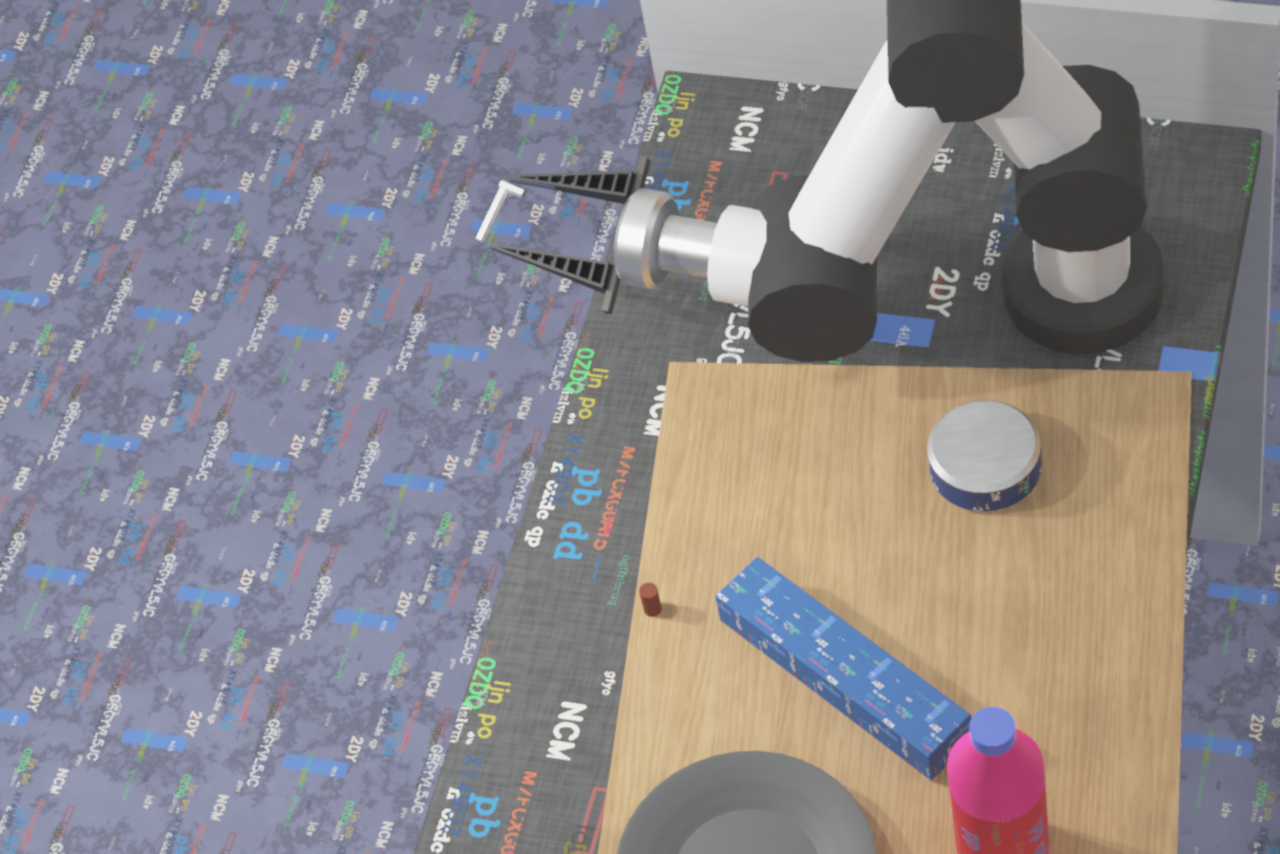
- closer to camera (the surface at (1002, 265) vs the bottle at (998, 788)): the bottle at (998, 788)
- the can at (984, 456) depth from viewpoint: 2.41 m
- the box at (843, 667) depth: 2.32 m
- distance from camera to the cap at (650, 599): 2.39 m
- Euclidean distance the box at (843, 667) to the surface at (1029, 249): 0.41 m
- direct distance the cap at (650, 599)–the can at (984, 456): 0.27 m
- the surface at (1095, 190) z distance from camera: 2.35 m
